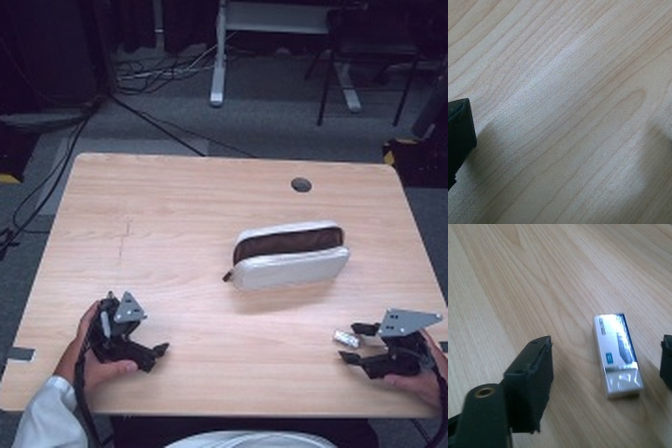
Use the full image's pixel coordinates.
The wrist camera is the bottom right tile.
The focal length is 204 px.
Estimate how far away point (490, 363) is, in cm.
11.0
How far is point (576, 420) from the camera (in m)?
0.096
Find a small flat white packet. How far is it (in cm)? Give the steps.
Position in the image: (616, 346)
Opposite edges: (611, 315), (625, 394)
Span in the image = sqrt((625 - 611)**2 + (394 - 315)**2) = 80 px
Real span ~ 4.2 cm
Distance from the camera = focal length * real span / span in the image = 204 * 4.2 / 80 = 10.7 cm
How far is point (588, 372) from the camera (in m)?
0.108
